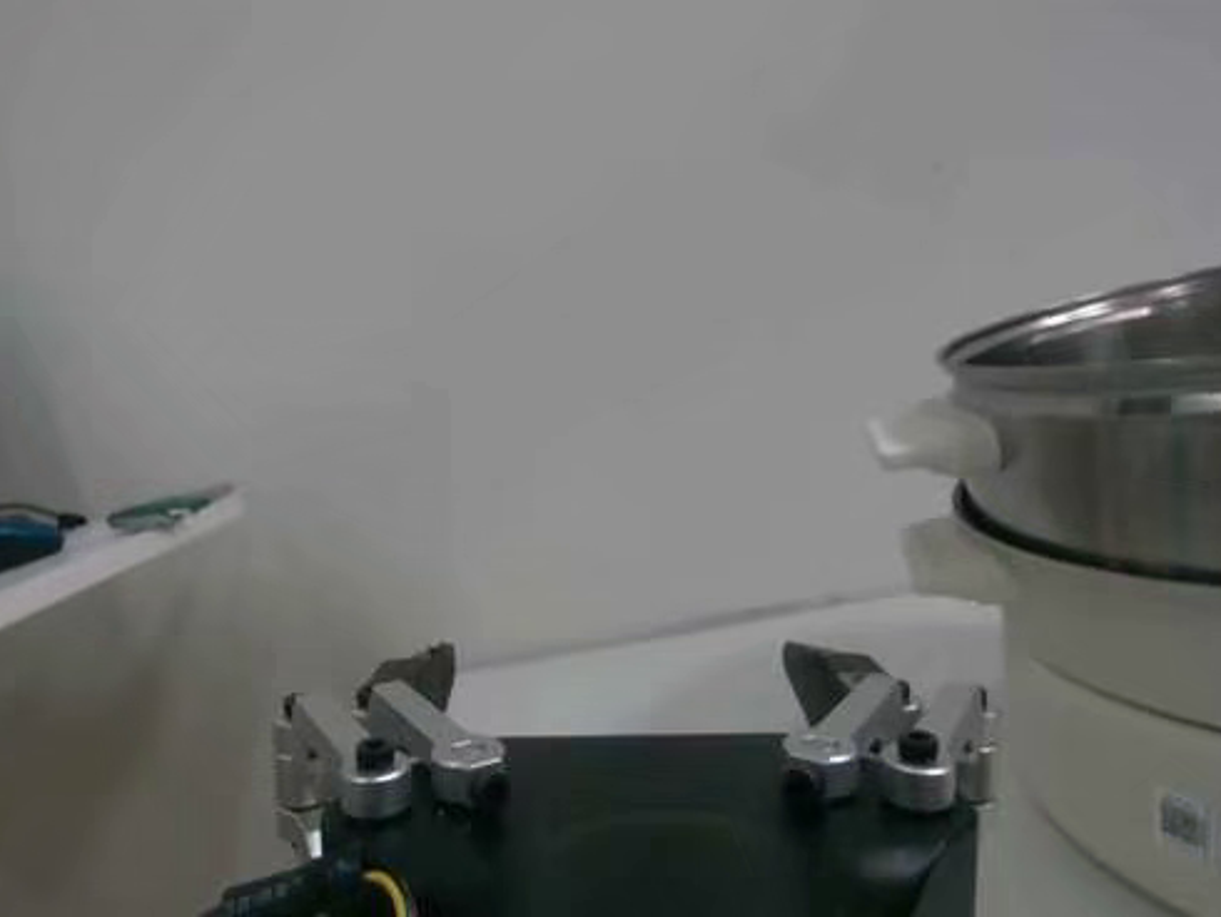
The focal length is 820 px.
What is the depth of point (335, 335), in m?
0.728
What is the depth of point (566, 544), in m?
0.722
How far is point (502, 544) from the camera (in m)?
0.733
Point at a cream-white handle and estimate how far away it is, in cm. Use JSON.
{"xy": [938, 437], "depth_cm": 34.8}
